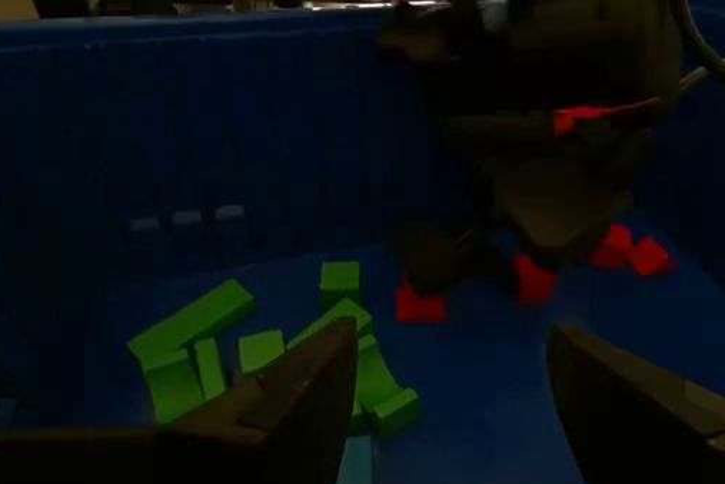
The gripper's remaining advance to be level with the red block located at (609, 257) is 29.4 cm.
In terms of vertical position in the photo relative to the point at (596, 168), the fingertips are further down.
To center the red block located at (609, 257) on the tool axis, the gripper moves 17.7 cm right and 8.9 cm down.
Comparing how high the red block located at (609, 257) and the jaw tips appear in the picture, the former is higher.
